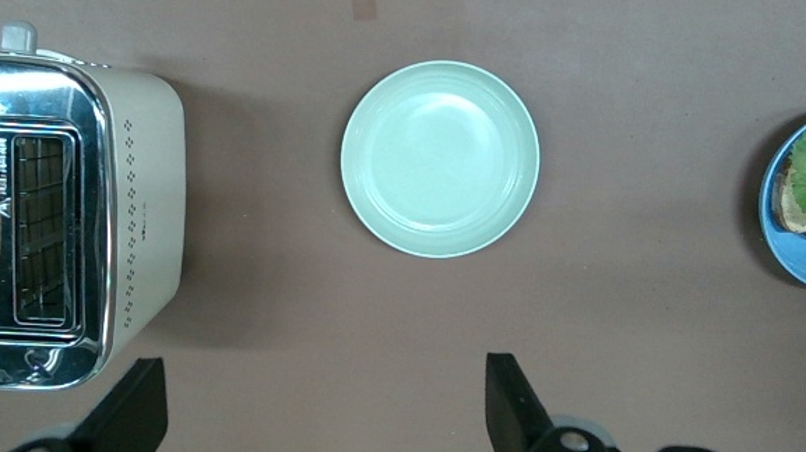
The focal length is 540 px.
Could you tell me the side and height adjustment to line the gripper up with the toaster? Report lengths in inches. Roughly is fine.
Left by 7 inches / up by 2 inches.
What's the camera's distance to the toaster? Report lengths in inches. Roughly is fine.
15 inches.
Is the mint-green plate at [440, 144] sitting left or right of the fingertips?
Right.
